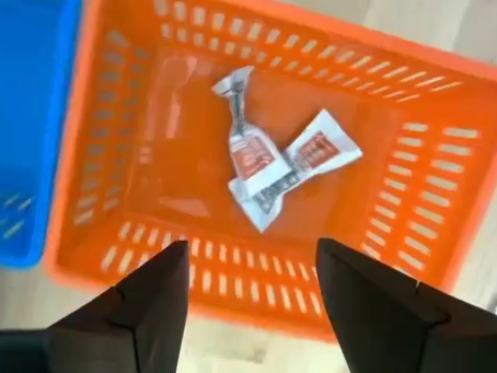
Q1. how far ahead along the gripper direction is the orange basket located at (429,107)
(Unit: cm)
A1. About 5.8 centimetres along the axis.

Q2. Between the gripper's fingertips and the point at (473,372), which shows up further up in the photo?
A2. In the photo, the gripper's fingertips appear further up.

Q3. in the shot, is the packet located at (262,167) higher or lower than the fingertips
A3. The packet located at (262,167) is higher in the shot.

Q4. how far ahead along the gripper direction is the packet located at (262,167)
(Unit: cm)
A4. About 5.9 centimetres along the axis.

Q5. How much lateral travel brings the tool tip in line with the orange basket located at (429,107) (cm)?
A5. 8.1 centimetres to the right, more or less.

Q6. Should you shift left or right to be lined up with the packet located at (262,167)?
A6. The packet located at (262,167)? right.

